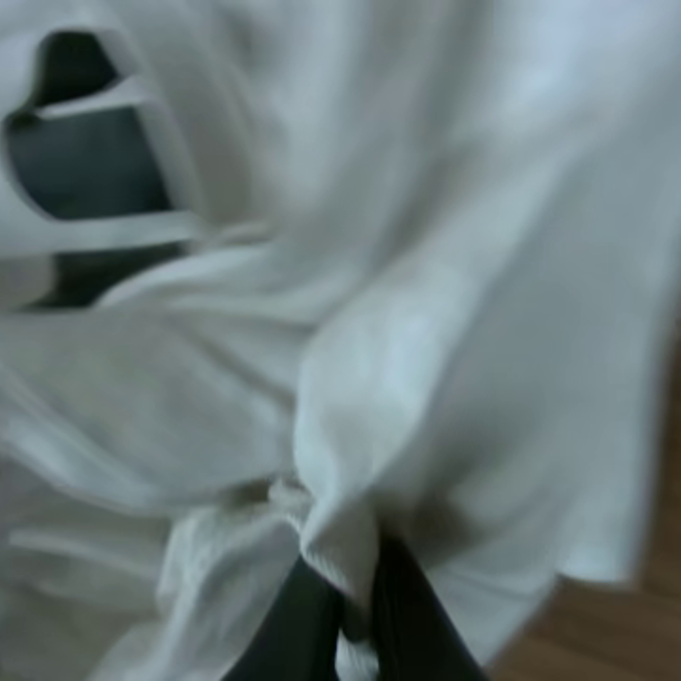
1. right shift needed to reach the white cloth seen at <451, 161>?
yes
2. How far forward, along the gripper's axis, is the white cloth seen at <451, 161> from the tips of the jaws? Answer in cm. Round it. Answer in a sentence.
Looking down the gripper's axis, the fingertips are behind the white cloth seen at <451, 161> by 7 centimeters.
